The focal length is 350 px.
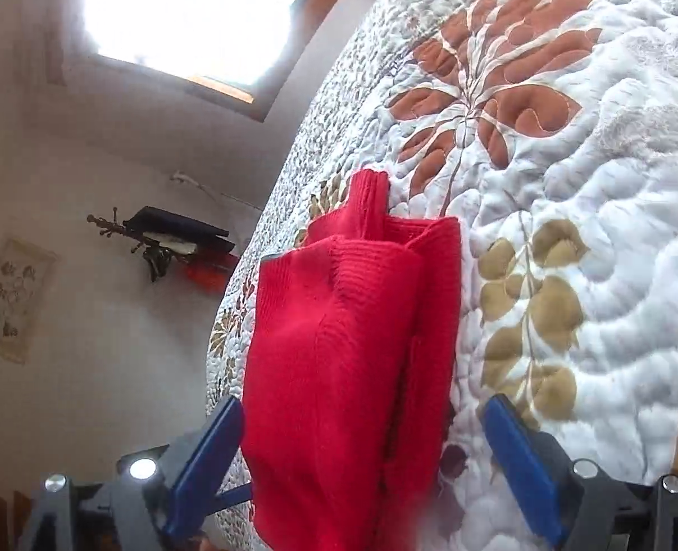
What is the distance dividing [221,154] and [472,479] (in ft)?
9.45

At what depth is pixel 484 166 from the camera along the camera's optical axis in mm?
155

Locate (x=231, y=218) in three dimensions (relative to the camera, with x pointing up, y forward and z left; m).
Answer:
(0.507, 2.909, 0.945)

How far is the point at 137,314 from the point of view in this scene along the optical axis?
230.2 cm

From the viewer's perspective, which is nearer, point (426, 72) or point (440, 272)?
point (440, 272)

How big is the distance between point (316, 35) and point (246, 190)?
1.59m

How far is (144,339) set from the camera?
2.27 metres

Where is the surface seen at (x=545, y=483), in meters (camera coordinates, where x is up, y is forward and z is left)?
(-0.049, 0.060, -0.049)

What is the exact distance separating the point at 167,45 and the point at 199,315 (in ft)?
6.77

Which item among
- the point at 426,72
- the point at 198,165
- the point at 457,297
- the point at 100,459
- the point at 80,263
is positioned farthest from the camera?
the point at 198,165

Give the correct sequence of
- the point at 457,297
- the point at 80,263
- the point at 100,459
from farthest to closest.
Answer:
the point at 80,263
the point at 100,459
the point at 457,297

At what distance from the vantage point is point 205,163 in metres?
2.66

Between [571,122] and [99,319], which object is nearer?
[571,122]

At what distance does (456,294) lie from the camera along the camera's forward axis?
0.15 metres

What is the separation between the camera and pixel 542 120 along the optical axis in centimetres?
12.0

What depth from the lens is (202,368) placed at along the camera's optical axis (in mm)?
2449

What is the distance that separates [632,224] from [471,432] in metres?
0.10

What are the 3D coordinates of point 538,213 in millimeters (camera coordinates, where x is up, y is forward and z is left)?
(26, 118, -78)

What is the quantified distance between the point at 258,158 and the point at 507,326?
276.0 centimetres

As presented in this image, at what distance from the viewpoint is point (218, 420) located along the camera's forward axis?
3.66 inches

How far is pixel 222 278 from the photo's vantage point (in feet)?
8.18

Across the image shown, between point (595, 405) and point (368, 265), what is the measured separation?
4.79 inches

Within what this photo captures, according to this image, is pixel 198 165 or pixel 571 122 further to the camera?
pixel 198 165
